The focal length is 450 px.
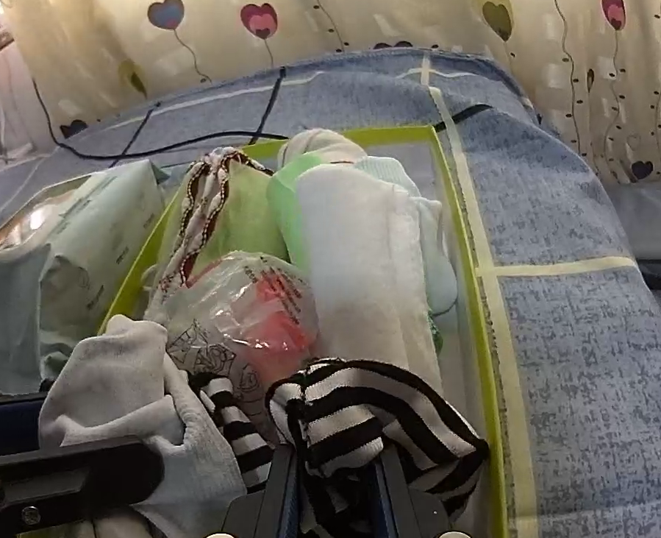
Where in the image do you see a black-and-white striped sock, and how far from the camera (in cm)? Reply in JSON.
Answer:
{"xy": [362, 428], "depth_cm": 10.8}

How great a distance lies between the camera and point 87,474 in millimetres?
89

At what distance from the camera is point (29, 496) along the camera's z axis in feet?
0.241

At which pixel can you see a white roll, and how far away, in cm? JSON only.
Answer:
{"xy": [369, 252], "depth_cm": 14.8}

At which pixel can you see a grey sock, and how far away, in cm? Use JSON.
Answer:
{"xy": [126, 384], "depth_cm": 11.4}

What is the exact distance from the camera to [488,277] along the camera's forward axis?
8.06 inches

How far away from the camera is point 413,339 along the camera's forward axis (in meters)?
0.139

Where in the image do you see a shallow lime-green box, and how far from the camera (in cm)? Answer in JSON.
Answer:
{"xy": [475, 332], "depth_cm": 15.0}

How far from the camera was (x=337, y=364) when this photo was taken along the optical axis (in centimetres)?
11.8

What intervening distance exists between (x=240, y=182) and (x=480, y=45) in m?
0.448

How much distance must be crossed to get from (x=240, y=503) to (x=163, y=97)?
0.561 meters

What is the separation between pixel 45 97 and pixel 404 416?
27.94 inches

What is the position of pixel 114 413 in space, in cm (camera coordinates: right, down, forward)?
(-6.0, 3.8, 10.9)

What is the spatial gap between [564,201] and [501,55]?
1.195 feet

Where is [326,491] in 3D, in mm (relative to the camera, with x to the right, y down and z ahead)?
(-1, 57, 107)

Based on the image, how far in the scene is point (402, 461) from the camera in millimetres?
111

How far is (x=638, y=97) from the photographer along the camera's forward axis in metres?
0.478

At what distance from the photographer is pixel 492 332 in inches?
7.13

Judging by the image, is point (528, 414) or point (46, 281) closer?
point (528, 414)

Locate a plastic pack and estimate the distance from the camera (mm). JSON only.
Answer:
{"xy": [251, 310], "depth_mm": 147}

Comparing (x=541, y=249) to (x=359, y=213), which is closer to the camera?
(x=359, y=213)
